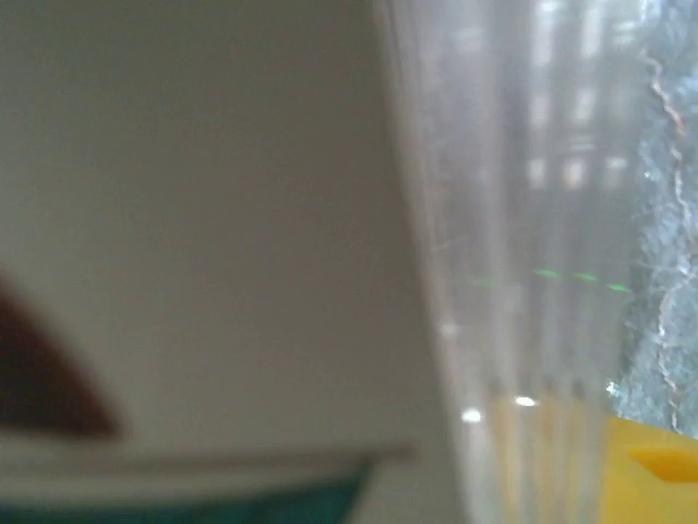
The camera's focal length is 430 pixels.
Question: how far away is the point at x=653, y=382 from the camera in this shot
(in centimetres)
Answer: 9.0 cm

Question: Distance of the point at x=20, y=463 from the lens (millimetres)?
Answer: 72 mm

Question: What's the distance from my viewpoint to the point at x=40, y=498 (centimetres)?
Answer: 5.8 cm

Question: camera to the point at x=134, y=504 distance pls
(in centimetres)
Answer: 7.9 cm

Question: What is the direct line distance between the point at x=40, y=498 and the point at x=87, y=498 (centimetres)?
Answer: 0.9 cm

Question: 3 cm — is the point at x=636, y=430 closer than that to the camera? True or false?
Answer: false

